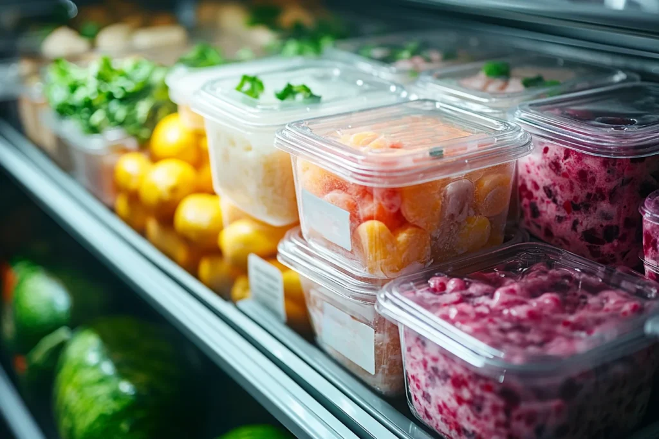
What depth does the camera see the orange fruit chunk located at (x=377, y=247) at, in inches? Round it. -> Somewhere near 25 inches.
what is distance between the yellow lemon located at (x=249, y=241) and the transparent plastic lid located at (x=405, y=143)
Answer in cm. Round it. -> Straight line: 18 centimeters.
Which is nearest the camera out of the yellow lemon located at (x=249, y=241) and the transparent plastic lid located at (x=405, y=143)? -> the transparent plastic lid
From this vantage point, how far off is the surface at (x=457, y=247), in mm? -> About 660 millimeters.
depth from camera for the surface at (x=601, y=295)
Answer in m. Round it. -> It's about 0.59 meters away.
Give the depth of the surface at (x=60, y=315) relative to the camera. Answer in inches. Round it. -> 45 inches.
